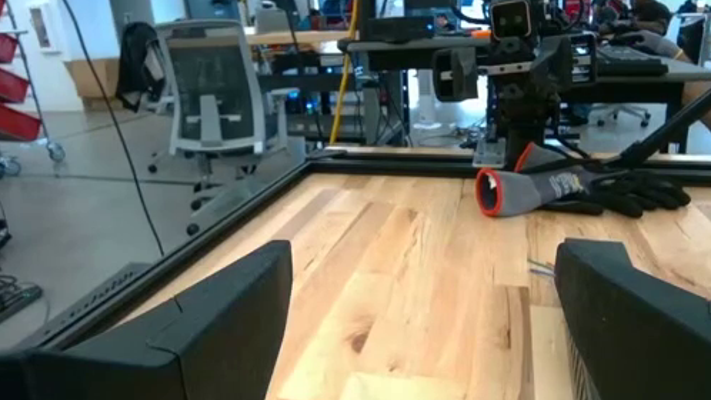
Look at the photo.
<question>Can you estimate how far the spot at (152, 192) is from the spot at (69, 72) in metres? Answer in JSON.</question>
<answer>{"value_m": 2.34}</answer>
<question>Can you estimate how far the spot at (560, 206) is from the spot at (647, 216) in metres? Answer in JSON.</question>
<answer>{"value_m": 0.11}</answer>
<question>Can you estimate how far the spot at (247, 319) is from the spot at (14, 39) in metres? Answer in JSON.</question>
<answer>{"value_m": 4.41}</answer>
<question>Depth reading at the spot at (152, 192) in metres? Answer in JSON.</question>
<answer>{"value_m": 3.29}</answer>
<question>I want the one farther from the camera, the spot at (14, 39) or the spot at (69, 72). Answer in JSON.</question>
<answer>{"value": "spot at (69, 72)"}</answer>
